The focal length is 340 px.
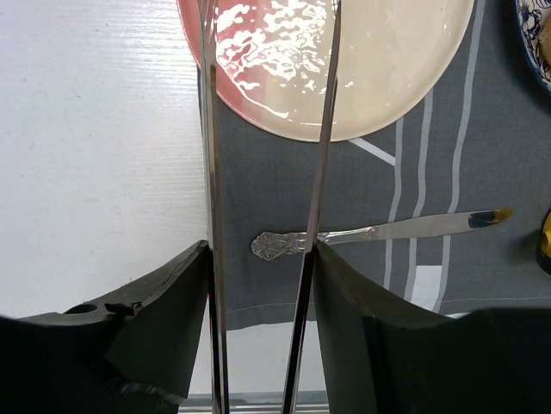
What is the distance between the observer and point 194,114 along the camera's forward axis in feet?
0.87

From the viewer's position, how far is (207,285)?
0.14m

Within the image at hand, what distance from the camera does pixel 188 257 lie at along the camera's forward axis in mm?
120

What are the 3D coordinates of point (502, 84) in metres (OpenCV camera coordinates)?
(0.180, -0.101, 0.265)

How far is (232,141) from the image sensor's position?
26.8 cm

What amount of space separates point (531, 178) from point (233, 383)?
34.0 cm

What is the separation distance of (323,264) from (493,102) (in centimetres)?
24.4

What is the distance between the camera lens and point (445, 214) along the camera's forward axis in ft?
0.96

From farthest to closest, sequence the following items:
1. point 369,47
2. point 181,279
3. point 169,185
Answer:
point 169,185 → point 369,47 → point 181,279

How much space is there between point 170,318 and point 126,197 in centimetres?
21.8

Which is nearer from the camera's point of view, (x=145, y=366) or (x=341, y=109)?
(x=145, y=366)

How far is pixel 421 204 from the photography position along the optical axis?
290mm

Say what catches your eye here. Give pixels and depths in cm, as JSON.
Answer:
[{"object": "plate", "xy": [387, 78], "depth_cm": 25.6}]

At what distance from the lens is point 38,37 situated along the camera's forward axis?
0.25m

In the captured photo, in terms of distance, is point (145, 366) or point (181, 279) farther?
point (181, 279)

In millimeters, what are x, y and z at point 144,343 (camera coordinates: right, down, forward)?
(-29, 29, 74)

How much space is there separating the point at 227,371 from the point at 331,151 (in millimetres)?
240

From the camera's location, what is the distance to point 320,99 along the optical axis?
25.9cm
